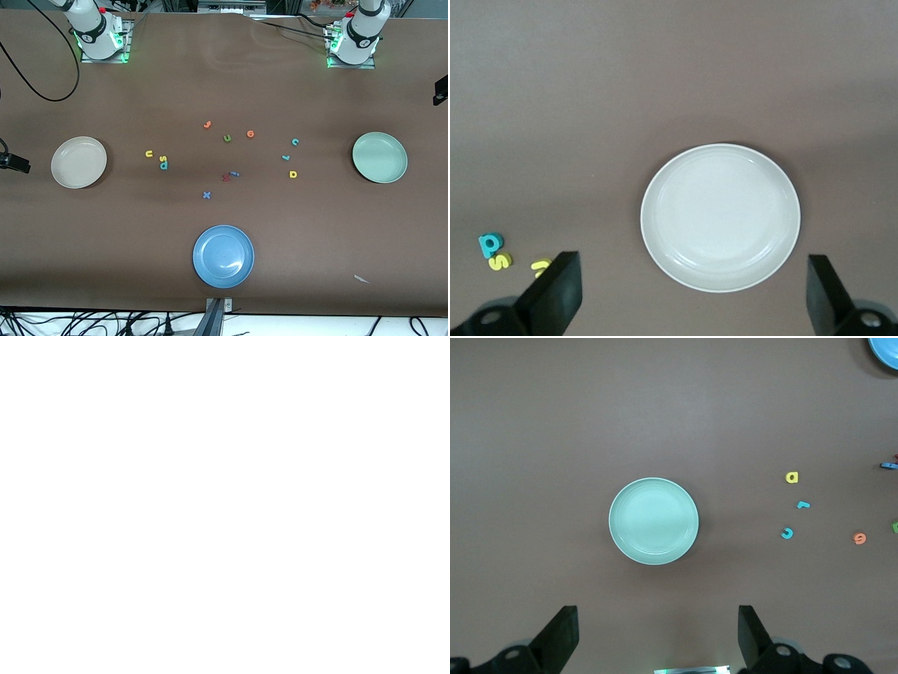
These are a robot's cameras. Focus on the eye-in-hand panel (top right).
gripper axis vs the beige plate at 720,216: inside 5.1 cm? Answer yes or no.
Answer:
no
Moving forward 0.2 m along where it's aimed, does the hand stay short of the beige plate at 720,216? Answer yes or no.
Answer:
yes
